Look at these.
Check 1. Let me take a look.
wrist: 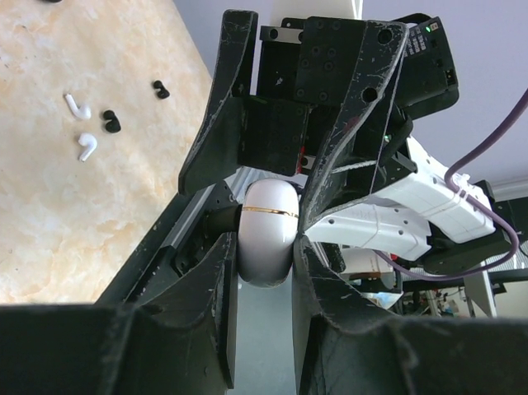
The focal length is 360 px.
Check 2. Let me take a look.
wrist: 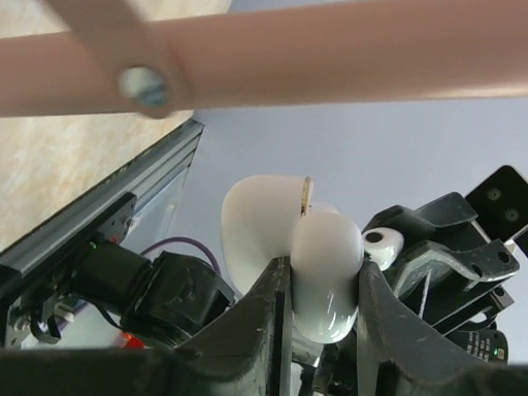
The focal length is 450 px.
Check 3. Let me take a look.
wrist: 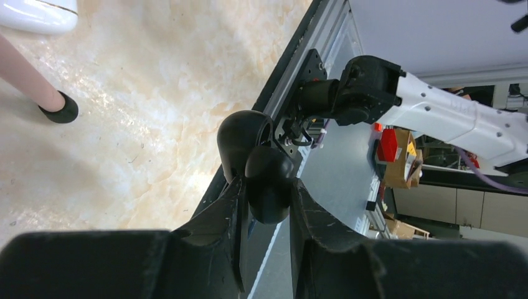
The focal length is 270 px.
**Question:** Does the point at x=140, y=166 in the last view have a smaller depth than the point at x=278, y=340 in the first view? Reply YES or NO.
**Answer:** YES.

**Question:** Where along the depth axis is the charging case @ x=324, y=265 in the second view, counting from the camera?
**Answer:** Around 12.6 centimetres.

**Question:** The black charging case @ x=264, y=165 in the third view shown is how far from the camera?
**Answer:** Around 11.8 centimetres.

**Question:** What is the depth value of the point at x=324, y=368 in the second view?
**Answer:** Around 36.7 centimetres.

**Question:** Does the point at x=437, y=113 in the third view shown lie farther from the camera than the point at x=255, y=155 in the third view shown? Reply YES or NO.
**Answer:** YES.

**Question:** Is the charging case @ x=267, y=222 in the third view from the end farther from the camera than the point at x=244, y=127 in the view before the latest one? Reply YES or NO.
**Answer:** NO.

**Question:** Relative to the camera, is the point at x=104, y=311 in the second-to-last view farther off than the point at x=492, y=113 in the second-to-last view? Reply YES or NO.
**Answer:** NO.

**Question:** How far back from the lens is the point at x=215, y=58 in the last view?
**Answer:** Around 31.2 centimetres.

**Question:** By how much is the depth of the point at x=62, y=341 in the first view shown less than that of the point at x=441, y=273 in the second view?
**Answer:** 17.9 centimetres.

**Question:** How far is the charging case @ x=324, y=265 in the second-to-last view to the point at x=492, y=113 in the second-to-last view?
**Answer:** Around 56.7 centimetres.

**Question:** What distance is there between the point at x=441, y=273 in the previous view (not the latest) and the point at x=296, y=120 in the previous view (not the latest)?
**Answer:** Around 48.6 centimetres.

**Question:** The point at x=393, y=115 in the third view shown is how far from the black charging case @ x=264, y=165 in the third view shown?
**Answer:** Around 30.2 centimetres.

